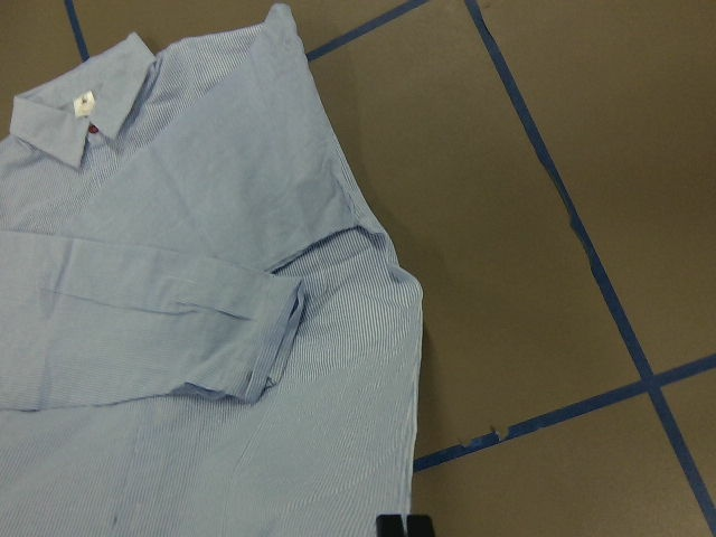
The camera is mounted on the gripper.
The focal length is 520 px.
Pixel column 148, row 33 lies at roughly 22.2 in from the camera.
Measured from the camera, pixel column 206, row 274 is 19.1 in away.
The vector from pixel column 206, row 274 to pixel column 151, row 479 has a length of 7.3 in.
Pixel column 114, row 423 sits 18.9 in from the camera.
The distance between the camera and pixel column 493, row 19 comes out to 18.9 in.
Pixel column 176, row 290 and pixel column 148, row 33 sit about 11.5 in from each other.
